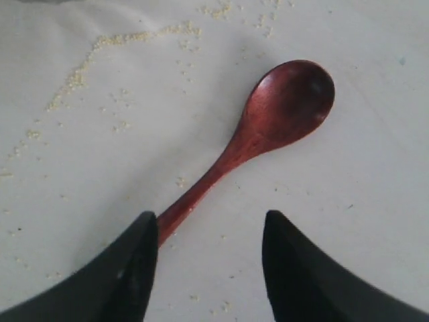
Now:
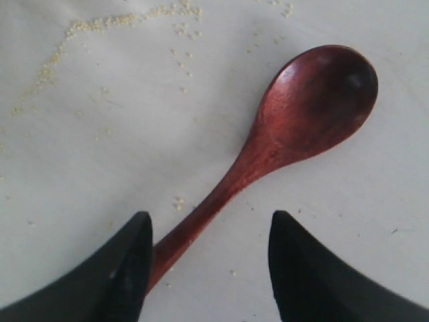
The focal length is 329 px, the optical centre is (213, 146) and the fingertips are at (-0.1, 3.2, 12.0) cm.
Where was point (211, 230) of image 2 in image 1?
[206, 203]
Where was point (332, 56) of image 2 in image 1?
[300, 69]
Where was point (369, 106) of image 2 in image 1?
[327, 108]
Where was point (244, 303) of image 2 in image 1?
[232, 262]
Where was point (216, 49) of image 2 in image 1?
[211, 61]
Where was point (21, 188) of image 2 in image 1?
[55, 168]
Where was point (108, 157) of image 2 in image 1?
[125, 145]
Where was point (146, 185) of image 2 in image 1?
[155, 167]
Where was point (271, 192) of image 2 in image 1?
[253, 174]
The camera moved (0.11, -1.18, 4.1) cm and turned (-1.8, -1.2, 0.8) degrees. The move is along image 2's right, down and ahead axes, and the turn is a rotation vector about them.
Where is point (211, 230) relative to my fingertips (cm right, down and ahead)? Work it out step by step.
Same point in image 1: (206, 203)
Lens distortion: small
Corrected for the turn = (206, 203) rotated by (1.8, 1.2, -0.8) degrees = (214, 192)
Disparity in y = 192 - 230 = -38 px
Pixels from centre = 192 - 146 = 46 px
Depth = (focal length * move down - pixels from centre * move ahead) / disparity = (329 * (-1.18) - 46 * 4.1) / (-38) = (-388.22 - 188.6) / (-38) = -576.82 / (-38) = 15.2 cm
Right of the camera = (x - centre x) * depth / focal length = (211 - 213) * 15.2 / 329 = -0.1 cm
Down from the camera = (y - centre y) * depth / focal length = (230 - 146) * 15.2 / 329 = 3.9 cm
Offset = (right, down, depth) - fingertips = (-0.1, 3.9, 15.2) - (-0.1, 3.2, 12.0) = (0.0, 0.7, 3.2) cm
If I closed now, would that point be between the fingertips? no
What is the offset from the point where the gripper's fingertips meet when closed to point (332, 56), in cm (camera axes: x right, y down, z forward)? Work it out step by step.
Same point in image 1: (300, 69)
Lens distortion: small
Corrected for the turn = (300, 69) rotated by (1.8, 1.2, -0.8) degrees = (307, 56)
Disparity in x = 307 - 332 = -25 px
Pixels from centre = 307 - 213 = 94 px
Depth = (focal length * move right - pixels from centre * move ahead) / disparity = (329 * 0.11 - 94 * 4.1) / (-25) = (36.19 - 385.4) / (-25) = -349.21 / (-25) = 14.0 cm
Right of the camera = (x - centre x) * depth / focal length = (332 - 213) * 14.0 / 329 = 5.1 cm
Down from the camera = (y - centre y) * depth / focal length = (56 - 146) * 14.0 / 329 = -3.8 cm
Offset = (right, down, depth) - fingertips = (5.1, -3.8, 14.0) - (-0.1, 3.2, 12.0) = (5.2, -7.0, 2.0) cm
If I closed now, would that point be between the fingertips? no
